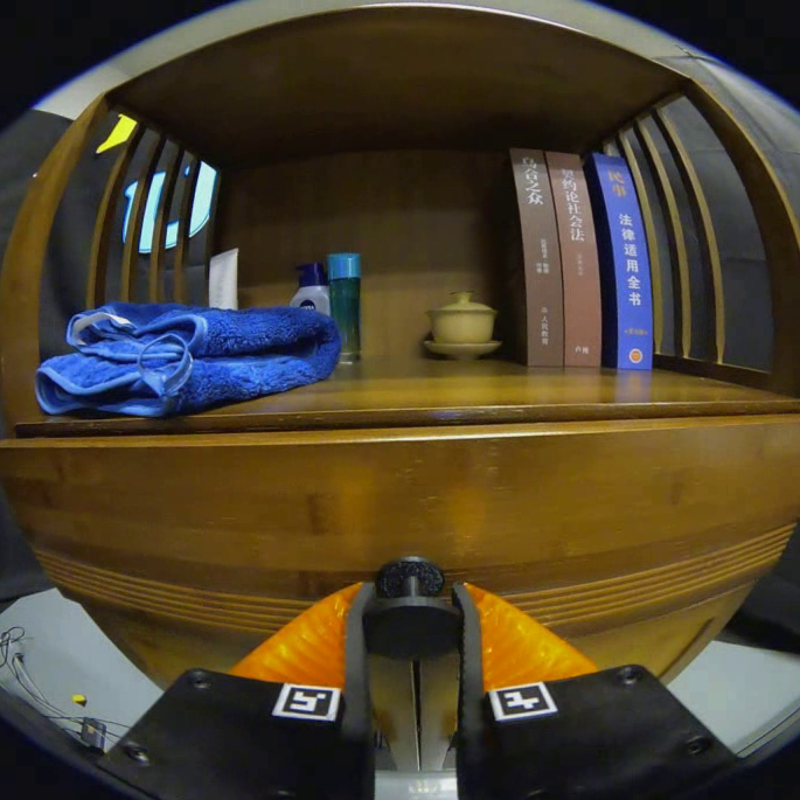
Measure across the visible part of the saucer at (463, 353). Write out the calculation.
True span ≈ 6.9 cm
Edges: (429, 349), (493, 349)
Span in the image = 493 - 429 = 64 px
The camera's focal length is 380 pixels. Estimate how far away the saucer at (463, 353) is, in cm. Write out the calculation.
Distance from the camera = focal length × true span / span in the image = 380 × 6.9 / 64 = 41.0 cm
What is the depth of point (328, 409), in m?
0.154
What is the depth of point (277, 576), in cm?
14.6
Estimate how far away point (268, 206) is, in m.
0.412
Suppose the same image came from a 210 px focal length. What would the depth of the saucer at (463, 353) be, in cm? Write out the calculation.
Distance from the camera = focal length × true span / span in the image = 210 × 6.9 / 64 = 22.6 cm
